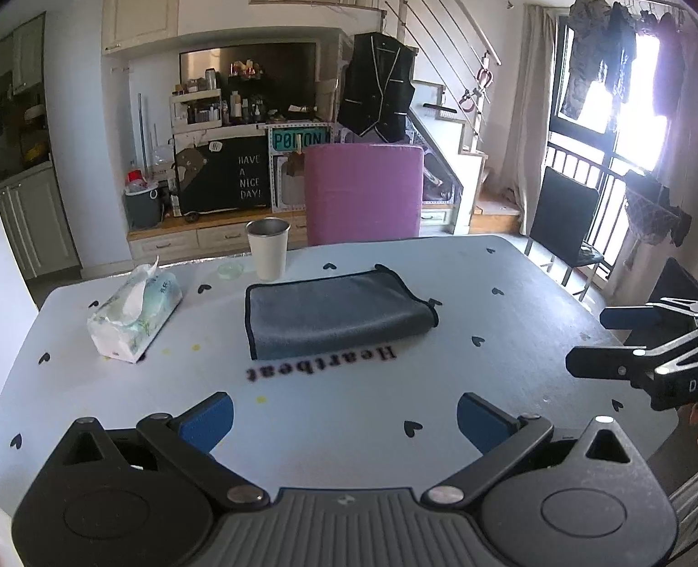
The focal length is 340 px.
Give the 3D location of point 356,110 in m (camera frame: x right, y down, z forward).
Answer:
(0.049, -1.070, 1.899)

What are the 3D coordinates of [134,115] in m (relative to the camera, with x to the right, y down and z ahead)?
(-1.518, -1.258, 1.869)

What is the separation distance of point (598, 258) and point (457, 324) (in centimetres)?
178.4

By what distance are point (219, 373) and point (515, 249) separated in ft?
2.587

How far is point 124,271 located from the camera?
2.015 metres

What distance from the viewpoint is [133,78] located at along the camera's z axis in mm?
1730

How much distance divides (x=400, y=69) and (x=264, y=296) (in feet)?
6.224

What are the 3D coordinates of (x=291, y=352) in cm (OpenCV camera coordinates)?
(-8.3, 9.9, 47.8)

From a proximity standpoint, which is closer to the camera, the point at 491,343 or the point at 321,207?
the point at 491,343

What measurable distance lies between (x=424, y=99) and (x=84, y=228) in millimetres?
2428

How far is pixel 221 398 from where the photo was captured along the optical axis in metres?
0.123

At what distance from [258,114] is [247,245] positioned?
2.903ft

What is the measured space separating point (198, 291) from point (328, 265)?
0.271 metres

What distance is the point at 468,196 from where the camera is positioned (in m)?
2.559

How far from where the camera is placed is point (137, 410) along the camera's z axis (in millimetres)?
375

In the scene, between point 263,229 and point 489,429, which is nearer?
point 489,429

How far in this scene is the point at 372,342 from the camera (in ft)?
1.697

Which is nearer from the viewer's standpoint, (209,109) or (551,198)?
(551,198)

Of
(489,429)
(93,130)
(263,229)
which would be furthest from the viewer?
(93,130)

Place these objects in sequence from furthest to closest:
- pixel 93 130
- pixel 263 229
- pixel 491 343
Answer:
pixel 93 130 → pixel 263 229 → pixel 491 343

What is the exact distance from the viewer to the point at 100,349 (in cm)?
43.4

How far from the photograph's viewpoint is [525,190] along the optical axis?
2.753m

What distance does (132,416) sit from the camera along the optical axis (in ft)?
1.199
